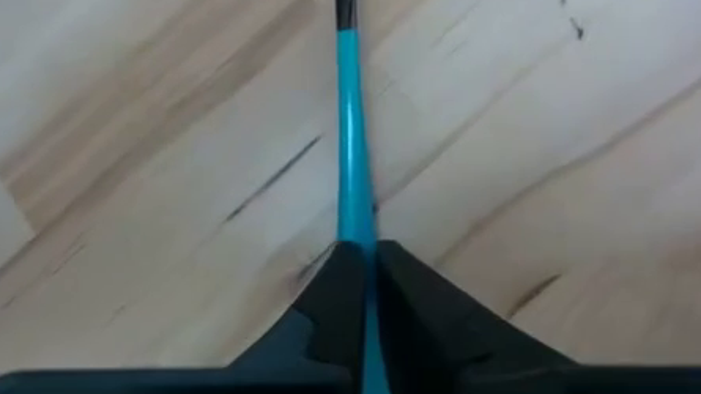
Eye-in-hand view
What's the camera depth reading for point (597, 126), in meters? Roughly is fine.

0.10 metres

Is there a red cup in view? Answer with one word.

No

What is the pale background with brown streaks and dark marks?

A wood-grain surface

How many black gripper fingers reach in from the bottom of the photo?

There are two black gripper fingers.

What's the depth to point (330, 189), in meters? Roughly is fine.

0.11 metres

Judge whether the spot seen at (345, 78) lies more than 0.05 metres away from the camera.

yes

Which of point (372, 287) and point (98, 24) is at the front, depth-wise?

point (372, 287)

